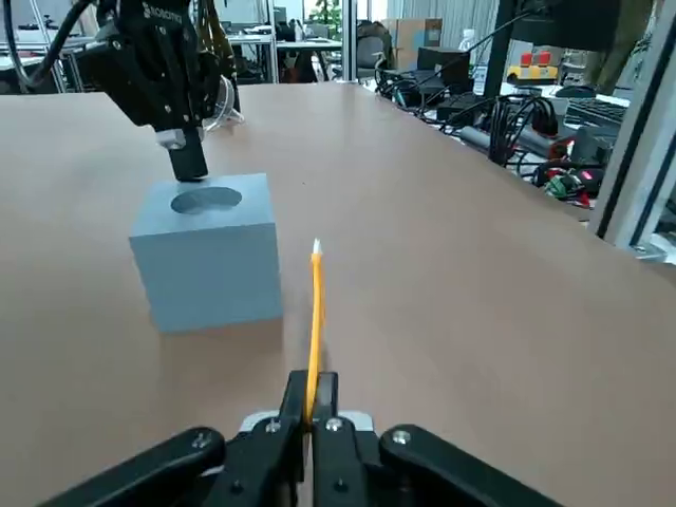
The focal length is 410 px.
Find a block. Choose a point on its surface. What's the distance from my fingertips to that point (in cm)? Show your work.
Where the fingertips would meet: pixel (317, 398), depth ≈ 15.6 cm
Block: pixel (203, 240), depth ≈ 25.2 cm
Ahead = object depth - fingertip depth = 25.2 - 15.6 = 9.6 cm
Right of the fingertips ≈ -7.6 cm
Down from the fingertips ≈ -6.4 cm
Straight-line distance = √(ahead² + right² + down²) = √(9.6² + (-7.6)² + (-6.4)²) = 13.8 cm
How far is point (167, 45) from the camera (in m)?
0.270
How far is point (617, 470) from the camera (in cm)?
19.9
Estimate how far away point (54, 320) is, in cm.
29.8
